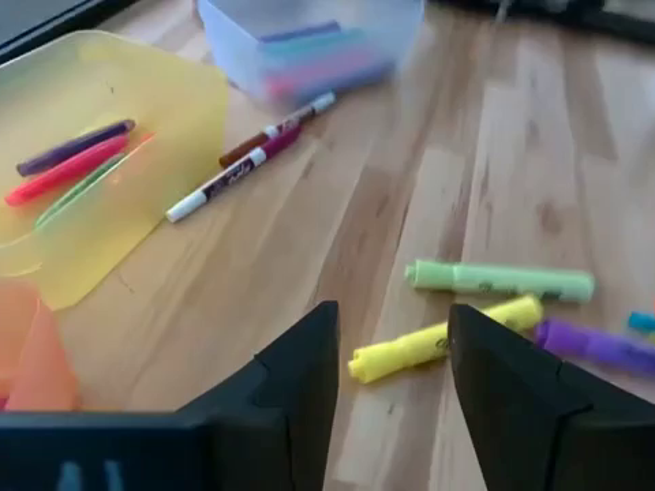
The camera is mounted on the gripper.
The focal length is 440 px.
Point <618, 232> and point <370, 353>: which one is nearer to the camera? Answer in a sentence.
Of point <618, 232> and point <370, 353>, the shallower in depth is point <370, 353>.
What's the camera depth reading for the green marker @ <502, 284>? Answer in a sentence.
The camera is separated from the green marker @ <502, 284> by 27.0 cm.
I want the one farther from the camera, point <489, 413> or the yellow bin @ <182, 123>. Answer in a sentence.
Of point <489, 413> and the yellow bin @ <182, 123>, the more distant from the viewpoint is the yellow bin @ <182, 123>.
